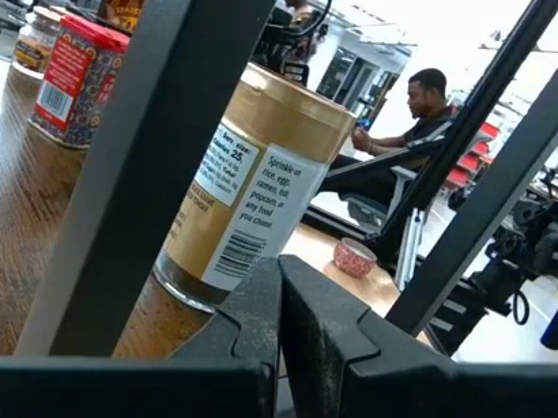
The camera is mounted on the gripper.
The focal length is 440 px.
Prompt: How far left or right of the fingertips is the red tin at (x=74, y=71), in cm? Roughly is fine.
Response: 12 cm left, roughly.

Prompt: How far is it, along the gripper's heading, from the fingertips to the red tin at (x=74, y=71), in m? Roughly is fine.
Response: Around 0.22 m to go.

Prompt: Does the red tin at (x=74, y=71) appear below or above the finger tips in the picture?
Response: The red tin at (x=74, y=71) appears above the finger tips in the picture.

